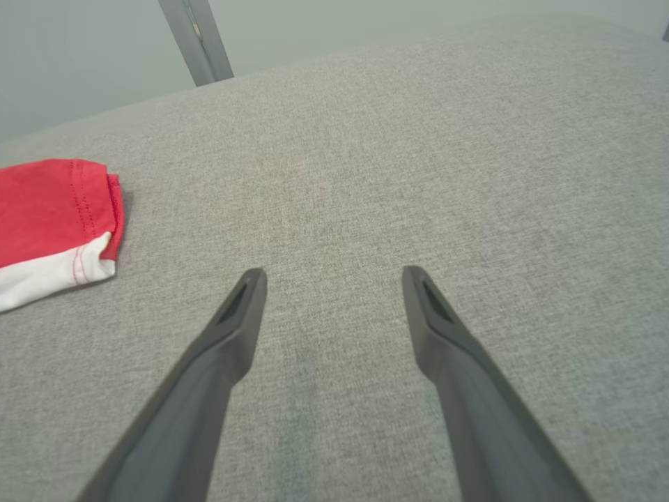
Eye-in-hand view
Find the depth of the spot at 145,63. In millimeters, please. Looks like 596 millimeters.
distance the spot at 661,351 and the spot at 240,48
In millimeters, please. They're about 701 millimeters apart.
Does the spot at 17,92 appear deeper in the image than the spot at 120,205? yes
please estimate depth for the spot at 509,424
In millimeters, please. The camera is 64 millimeters from the spot at 509,424.
